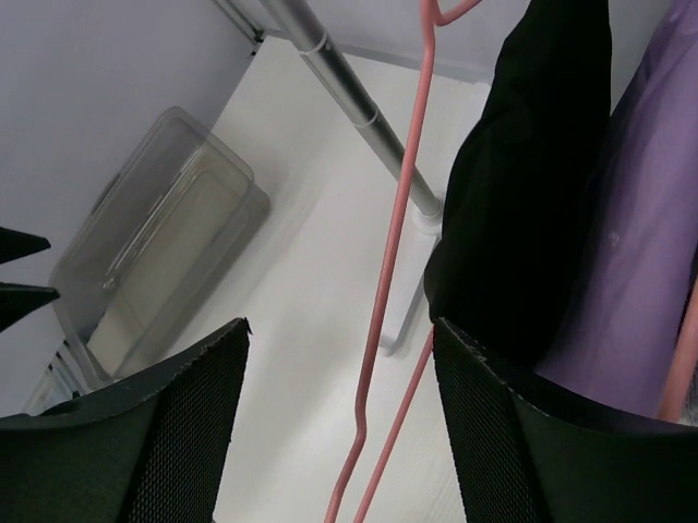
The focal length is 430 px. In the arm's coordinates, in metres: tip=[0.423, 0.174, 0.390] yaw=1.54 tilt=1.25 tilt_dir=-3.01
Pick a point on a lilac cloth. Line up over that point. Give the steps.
Lilac cloth: at (612, 353)
Going straight down, the gripper lands at: (495, 385)
Error right in the image ≈ 0.089 m
Error up in the image ≈ -0.006 m, after correcting for the viewing angle (in raw pixels, the point is above the landing spot)
Image right, in the arm's axes = (cos(yaw), sin(yaw)) = (cos(1.54), sin(1.54)) = (0.031, 1.000)
Image up, in the arm's axes = (-sin(yaw), cos(yaw)) = (-1.000, 0.031)
Move = error right × image right + error up × image up = 0.089 × (0.031, 1.000) + (-0.006) × (-1.000, 0.031) = (0.009, 0.089) m
Goal = tip + move = (0.423, 0.174) + (0.009, 0.089) = (0.432, 0.263) m
Distance to move = √(0.009² + 0.089²) = 0.089 m
Lined up before moving (within 0.02 m)? 0.089 ≥ 0.02, so no
